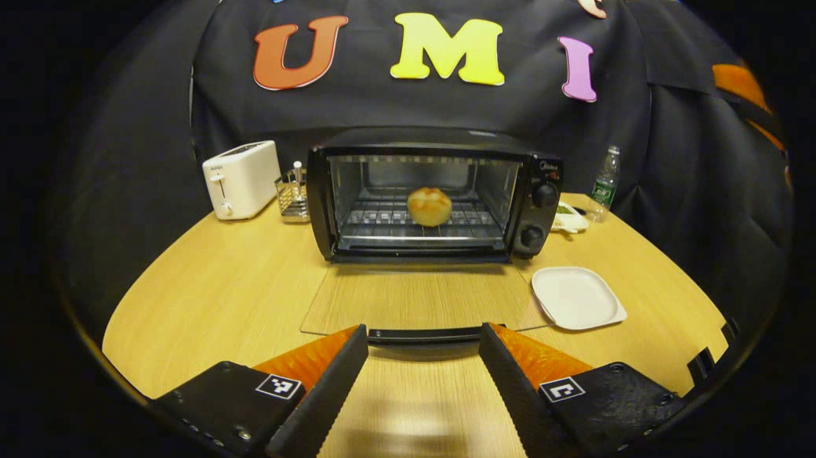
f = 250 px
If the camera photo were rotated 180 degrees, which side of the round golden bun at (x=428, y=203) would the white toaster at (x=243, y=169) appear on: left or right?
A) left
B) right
B
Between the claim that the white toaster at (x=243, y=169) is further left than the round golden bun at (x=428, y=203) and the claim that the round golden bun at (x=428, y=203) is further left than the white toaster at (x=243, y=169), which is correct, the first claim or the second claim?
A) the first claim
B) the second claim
A
